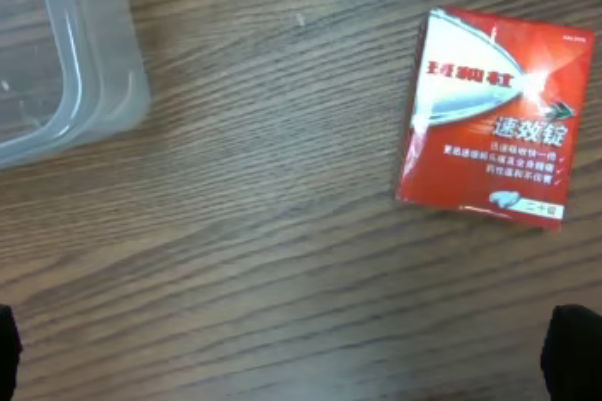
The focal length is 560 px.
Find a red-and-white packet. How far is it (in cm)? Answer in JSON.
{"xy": [503, 65], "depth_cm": 24.0}
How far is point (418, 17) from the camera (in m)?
0.27
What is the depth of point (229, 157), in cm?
28.7
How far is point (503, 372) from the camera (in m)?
0.27
